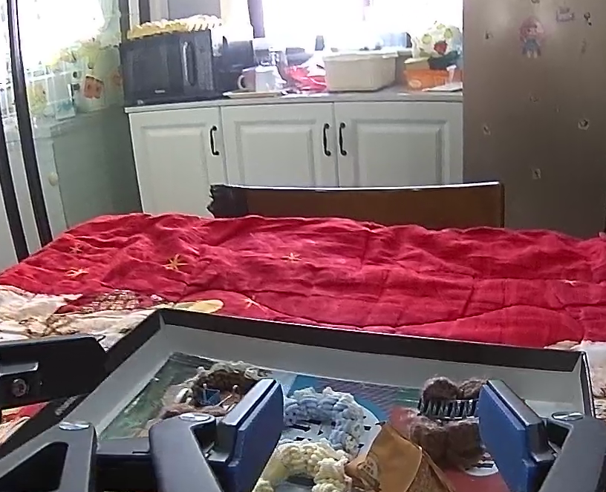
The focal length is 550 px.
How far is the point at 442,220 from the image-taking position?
75.4cm

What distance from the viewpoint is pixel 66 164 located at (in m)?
2.124

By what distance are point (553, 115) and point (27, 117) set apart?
1.713m

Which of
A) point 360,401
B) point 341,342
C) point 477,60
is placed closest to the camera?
point 360,401

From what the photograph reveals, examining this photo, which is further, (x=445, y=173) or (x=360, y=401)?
(x=445, y=173)

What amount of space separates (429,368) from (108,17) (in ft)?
7.596

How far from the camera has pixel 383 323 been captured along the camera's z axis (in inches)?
17.90

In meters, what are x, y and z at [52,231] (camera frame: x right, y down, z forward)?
(-1.009, -0.062, 2.060)

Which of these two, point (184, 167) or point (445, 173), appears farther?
point (184, 167)

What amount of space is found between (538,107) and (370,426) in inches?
46.30

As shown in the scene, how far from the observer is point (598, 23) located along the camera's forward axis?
3.709 feet

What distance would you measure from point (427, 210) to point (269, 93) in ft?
4.284

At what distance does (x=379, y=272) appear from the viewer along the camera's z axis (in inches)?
20.93

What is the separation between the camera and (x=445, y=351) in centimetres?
35.1

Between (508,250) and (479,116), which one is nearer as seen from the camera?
(508,250)

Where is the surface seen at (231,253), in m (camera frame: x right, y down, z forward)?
(-0.081, 0.008, 0.619)

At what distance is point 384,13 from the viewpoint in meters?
2.099

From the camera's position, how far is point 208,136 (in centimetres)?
205.2

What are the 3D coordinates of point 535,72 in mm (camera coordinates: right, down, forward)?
(562, -436, 1236)

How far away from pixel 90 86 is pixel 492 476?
2.293m

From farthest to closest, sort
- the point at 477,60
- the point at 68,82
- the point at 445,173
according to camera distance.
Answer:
1. the point at 68,82
2. the point at 445,173
3. the point at 477,60

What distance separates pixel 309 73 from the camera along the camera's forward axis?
2031mm

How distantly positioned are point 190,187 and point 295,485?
6.455 feet
